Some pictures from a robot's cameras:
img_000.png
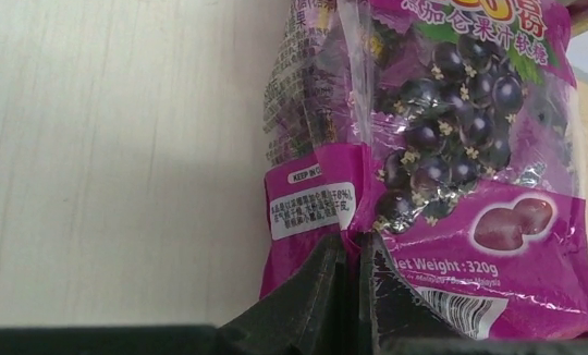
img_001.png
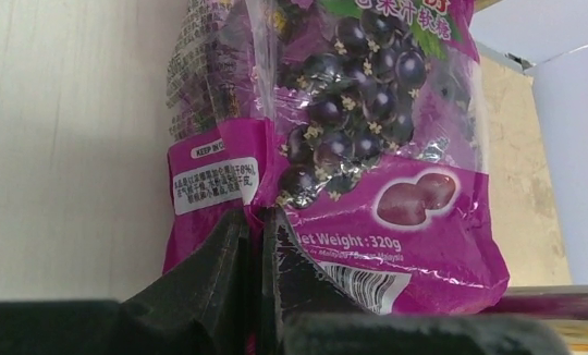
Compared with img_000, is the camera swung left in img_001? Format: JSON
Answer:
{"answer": "no"}
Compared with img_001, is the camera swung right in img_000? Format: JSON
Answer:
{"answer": "no"}
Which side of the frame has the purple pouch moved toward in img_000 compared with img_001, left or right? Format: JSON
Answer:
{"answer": "right"}
